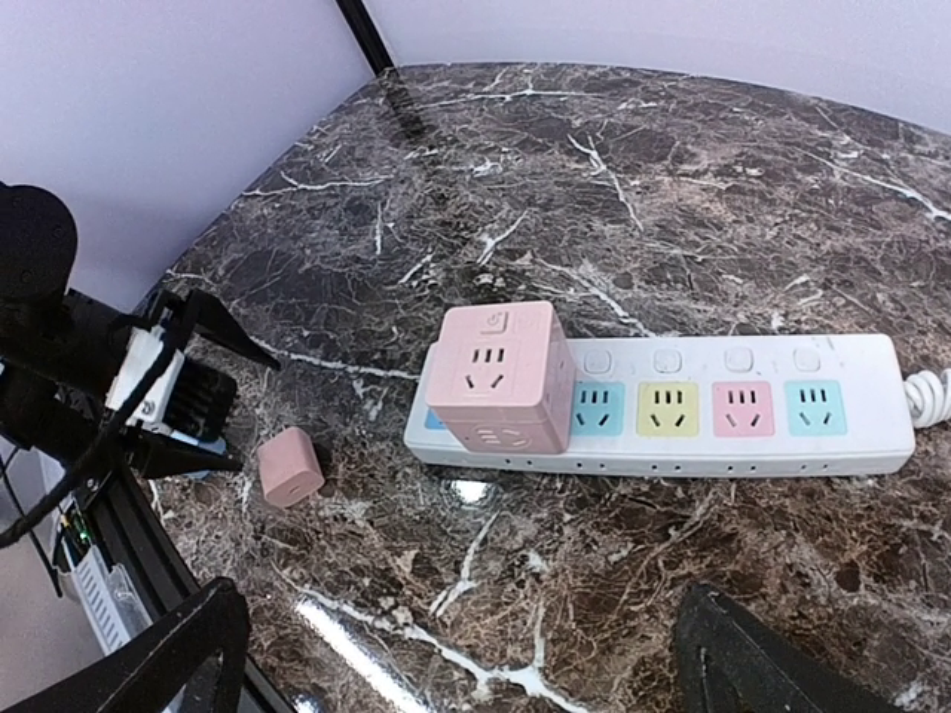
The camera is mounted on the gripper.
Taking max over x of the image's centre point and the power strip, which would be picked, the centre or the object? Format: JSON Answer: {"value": "the object"}
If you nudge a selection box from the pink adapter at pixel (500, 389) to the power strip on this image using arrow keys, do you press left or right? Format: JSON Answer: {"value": "right"}
